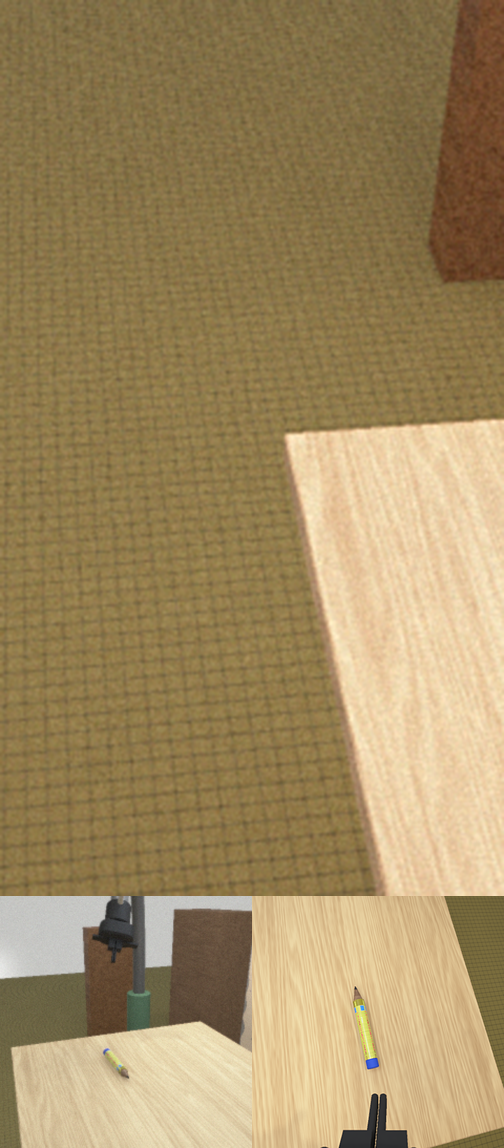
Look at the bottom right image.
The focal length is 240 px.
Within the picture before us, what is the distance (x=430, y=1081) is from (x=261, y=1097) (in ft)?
0.826

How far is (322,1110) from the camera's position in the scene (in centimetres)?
35.0

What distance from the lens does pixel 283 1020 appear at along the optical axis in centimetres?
38.0

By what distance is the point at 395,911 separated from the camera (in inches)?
18.79

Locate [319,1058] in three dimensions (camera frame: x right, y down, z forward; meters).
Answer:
(-0.088, 0.056, 0.371)

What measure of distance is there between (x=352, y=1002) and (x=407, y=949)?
0.152 metres

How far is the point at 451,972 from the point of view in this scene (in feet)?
1.495

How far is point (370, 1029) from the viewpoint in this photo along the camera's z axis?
1.303ft

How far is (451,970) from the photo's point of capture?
45.8cm

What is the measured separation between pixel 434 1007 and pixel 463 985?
0.080 metres

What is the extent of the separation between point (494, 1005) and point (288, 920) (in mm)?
1207

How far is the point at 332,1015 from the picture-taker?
1.293 feet

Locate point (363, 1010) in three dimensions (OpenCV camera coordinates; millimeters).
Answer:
(-23, -19, 386)

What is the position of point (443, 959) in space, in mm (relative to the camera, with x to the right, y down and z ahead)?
(126, -122, 462)

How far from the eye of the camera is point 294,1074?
358 mm

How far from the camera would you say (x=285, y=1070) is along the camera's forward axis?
35.8cm

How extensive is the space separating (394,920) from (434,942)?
0.287 ft

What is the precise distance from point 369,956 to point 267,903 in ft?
0.666
